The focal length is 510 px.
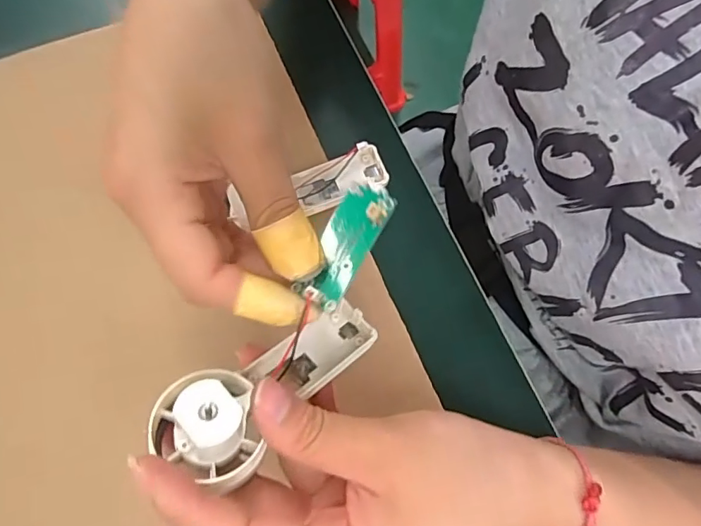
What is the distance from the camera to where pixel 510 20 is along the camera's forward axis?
0.238 meters

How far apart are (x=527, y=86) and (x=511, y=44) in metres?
0.027

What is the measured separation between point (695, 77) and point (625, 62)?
24 millimetres

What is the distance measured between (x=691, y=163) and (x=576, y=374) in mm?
147

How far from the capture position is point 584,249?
0.746ft

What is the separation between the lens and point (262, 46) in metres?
0.166

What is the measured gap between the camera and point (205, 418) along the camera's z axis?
160 mm

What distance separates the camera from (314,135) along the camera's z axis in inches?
11.48

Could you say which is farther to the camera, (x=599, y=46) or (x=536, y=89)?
(x=536, y=89)

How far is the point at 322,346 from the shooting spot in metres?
0.213

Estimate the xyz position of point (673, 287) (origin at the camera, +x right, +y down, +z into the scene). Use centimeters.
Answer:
(12.5, 0.9, 19.6)

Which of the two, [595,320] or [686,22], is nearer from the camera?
[686,22]

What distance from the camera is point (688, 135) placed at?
173 millimetres

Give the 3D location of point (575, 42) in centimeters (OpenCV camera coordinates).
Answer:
(8.7, -8.5, 19.5)

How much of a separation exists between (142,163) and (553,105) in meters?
0.164

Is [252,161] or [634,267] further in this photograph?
[634,267]

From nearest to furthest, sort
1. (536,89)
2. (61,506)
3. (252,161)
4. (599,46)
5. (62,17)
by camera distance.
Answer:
(252,161) → (599,46) → (536,89) → (61,506) → (62,17)

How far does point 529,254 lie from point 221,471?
17.1 cm

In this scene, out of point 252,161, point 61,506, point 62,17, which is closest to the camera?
point 252,161

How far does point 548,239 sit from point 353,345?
0.108 metres

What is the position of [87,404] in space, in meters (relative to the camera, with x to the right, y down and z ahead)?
(-0.133, 0.072, 0.256)

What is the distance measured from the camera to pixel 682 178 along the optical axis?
0.179m

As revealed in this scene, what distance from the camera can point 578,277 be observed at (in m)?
0.230
